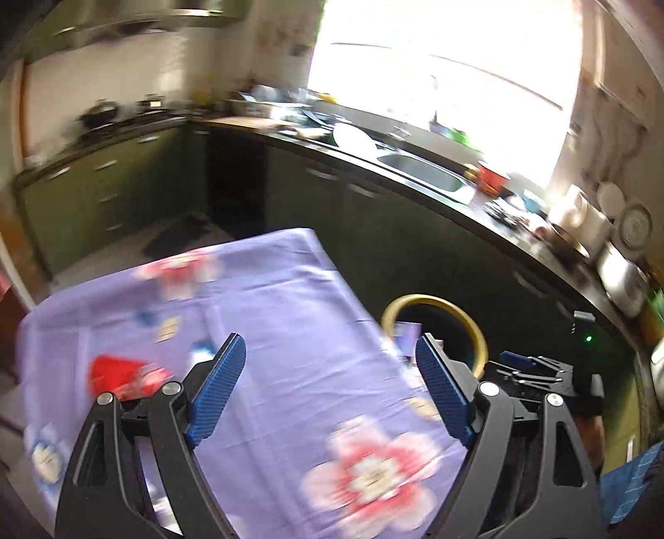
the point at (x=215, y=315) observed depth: 35.2 centimetres
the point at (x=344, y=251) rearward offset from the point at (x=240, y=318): 63.1 centimetres
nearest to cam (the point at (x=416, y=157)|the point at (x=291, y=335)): the point at (x=291, y=335)
